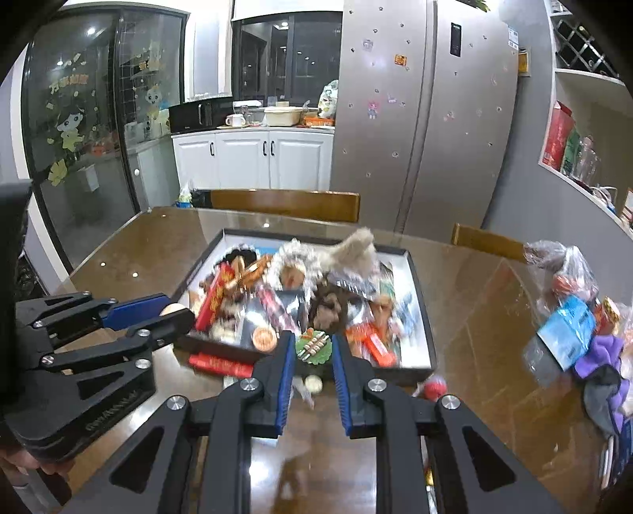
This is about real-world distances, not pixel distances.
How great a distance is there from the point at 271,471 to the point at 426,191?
1283 millimetres

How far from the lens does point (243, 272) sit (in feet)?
0.871

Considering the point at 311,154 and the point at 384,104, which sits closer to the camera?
the point at 384,104

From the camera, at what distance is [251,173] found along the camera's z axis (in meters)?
1.663

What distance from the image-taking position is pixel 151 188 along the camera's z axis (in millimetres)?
1708

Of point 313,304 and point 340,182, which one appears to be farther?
point 340,182

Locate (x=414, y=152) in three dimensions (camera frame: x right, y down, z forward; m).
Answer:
(0.497, -0.586, 0.996)

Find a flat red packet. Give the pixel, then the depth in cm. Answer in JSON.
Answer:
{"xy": [222, 364], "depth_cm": 23.8}

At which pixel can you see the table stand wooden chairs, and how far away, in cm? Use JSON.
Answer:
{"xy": [285, 204], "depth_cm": 59.7}

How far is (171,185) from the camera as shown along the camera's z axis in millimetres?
1921

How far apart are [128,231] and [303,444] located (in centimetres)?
58.3

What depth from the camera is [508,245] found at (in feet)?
1.676

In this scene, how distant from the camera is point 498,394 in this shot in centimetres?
21.5

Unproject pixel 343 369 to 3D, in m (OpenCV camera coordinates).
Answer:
(0.012, 0.038, 0.089)

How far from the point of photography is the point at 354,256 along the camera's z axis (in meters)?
0.308

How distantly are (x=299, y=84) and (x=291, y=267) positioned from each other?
202.9cm

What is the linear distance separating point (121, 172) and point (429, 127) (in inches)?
79.29

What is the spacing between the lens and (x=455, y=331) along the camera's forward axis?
0.972 ft

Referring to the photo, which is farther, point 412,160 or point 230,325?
point 412,160
